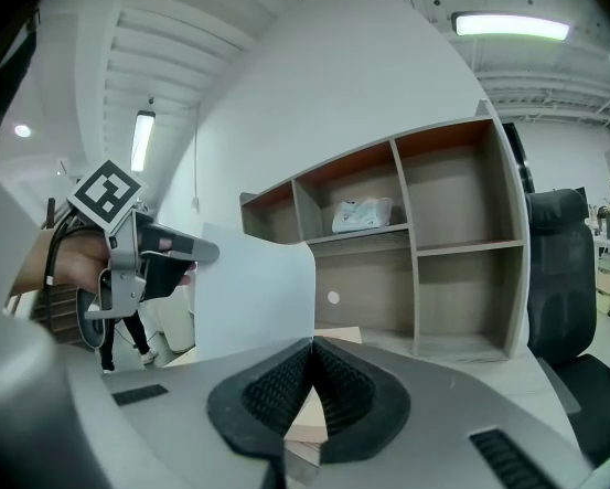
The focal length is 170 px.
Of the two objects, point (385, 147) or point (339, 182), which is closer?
point (385, 147)

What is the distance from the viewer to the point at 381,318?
504 millimetres

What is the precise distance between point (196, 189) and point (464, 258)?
1.945 metres

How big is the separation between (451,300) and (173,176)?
321.2 cm

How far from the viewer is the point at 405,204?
0.334 m

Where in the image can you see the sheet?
(254,296)

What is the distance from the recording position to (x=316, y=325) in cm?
63.8

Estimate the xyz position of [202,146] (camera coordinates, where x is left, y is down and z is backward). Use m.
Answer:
(0.992, -0.955, -1.360)

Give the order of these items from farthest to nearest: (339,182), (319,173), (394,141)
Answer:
(339,182), (319,173), (394,141)

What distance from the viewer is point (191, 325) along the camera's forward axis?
134.6 cm

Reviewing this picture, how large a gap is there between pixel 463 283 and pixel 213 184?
156.1 cm

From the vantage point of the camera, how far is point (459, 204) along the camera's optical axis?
0.344 meters

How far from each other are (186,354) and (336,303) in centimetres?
56.2

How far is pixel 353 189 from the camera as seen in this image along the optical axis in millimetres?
537

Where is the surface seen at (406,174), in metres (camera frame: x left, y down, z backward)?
(-0.296, -0.210, -0.425)

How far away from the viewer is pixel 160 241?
0.517 feet

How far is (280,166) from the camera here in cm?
74.2

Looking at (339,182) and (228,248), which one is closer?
(228,248)
